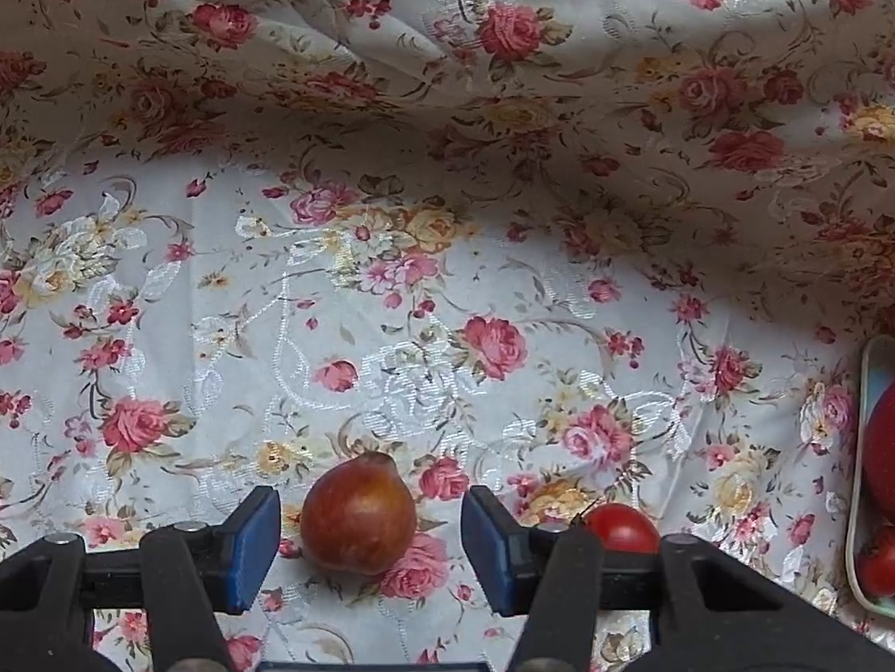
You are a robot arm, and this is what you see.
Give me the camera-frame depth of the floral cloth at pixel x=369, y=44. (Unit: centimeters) The distance between the lens and the floral cloth at pixel x=369, y=44 is 18.6 centimeters.
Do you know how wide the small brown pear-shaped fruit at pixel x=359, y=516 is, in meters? The breadth of the small brown pear-shaped fruit at pixel x=359, y=516 is about 0.035 meters.
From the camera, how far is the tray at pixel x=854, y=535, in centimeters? The camera sees the tray at pixel x=854, y=535 at a depth of 19.2 centimeters.
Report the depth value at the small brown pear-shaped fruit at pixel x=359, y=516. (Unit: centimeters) In camera coordinates, the small brown pear-shaped fruit at pixel x=359, y=516 has a depth of 16.2 centimeters.
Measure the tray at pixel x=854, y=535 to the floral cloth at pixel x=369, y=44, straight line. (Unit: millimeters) A straight line from the tray at pixel x=854, y=535 to the floral cloth at pixel x=369, y=44 would be 289 millimeters long.
